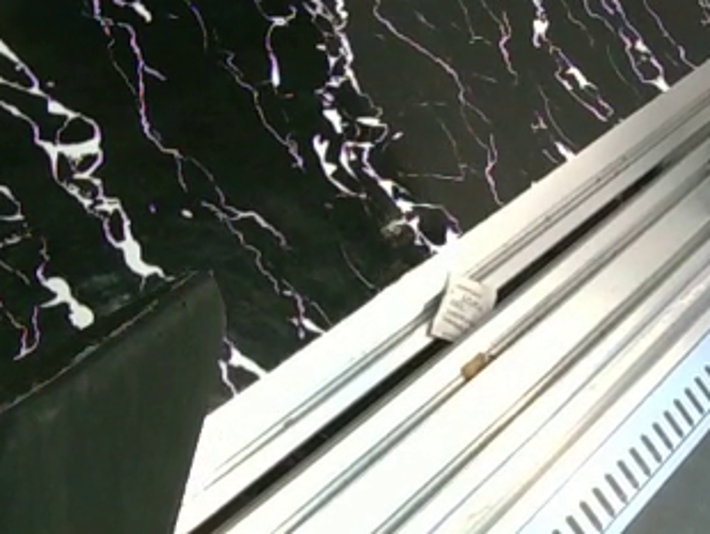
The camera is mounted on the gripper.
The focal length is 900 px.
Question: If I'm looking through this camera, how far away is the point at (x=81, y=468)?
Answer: Approximately 10.7 cm.

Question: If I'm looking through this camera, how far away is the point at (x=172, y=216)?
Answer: Approximately 42.5 cm.

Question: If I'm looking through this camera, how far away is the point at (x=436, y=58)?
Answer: Approximately 50.4 cm.

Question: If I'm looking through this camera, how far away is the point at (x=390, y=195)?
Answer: Approximately 46.7 cm.

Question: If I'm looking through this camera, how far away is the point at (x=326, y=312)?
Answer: Approximately 43.7 cm.

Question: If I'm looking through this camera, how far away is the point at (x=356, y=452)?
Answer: Approximately 42.2 cm.

